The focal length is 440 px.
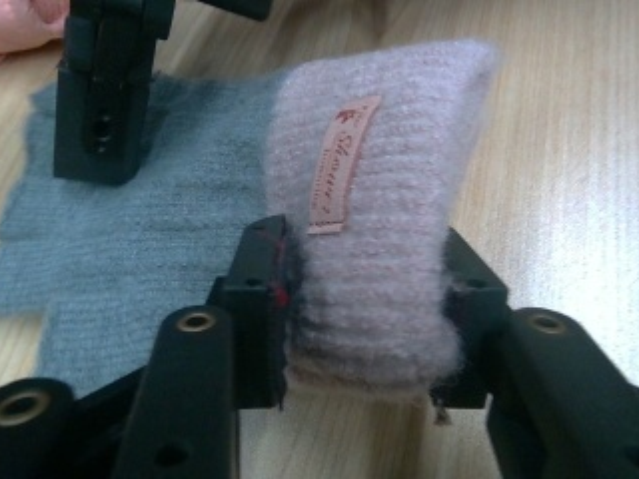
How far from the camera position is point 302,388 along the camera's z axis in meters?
0.113

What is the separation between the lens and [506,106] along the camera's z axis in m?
0.141

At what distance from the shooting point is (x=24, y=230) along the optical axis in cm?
14.4

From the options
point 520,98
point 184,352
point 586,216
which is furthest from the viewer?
point 520,98

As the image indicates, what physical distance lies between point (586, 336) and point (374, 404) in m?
0.056

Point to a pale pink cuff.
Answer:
(376, 210)

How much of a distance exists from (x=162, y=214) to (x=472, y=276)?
0.088 meters

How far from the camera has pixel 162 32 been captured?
12.7cm

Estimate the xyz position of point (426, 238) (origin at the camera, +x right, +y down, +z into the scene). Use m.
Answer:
(0.020, 0.000, 0.082)

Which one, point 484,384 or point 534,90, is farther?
point 534,90

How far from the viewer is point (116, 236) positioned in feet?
0.410

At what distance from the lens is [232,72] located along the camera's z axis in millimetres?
174

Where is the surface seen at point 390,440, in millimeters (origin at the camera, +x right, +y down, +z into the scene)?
(17, 49, 106)

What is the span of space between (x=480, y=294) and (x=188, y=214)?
82 mm

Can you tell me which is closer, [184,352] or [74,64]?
[184,352]

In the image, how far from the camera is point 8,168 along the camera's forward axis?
177mm

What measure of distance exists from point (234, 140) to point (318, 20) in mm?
78

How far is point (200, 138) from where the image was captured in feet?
0.471
